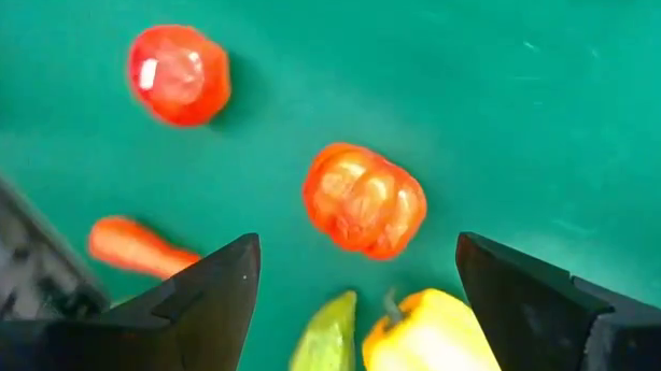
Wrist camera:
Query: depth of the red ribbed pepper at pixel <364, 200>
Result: 20 cm
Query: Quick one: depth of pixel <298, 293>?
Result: 30 cm
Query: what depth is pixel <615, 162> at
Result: 22 cm
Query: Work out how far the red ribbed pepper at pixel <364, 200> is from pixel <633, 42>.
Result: 20 cm
